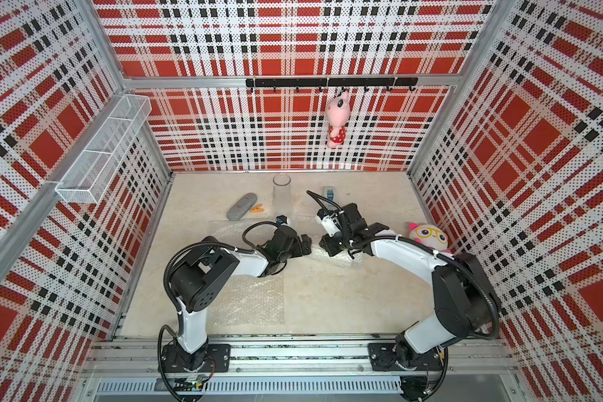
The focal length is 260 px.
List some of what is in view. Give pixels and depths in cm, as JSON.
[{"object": "grey oval case", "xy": [241, 205], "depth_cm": 107.4}]
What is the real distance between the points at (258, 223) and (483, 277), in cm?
60.6
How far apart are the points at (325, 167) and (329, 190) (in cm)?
21.7
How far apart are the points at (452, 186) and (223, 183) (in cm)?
95.9
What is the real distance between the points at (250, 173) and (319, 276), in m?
0.614
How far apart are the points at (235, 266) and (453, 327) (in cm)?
42.1
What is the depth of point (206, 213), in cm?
109.8
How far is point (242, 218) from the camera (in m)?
1.056
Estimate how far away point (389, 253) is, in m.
0.590
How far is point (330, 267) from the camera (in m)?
0.931
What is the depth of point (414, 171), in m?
1.230
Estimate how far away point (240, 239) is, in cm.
81.4
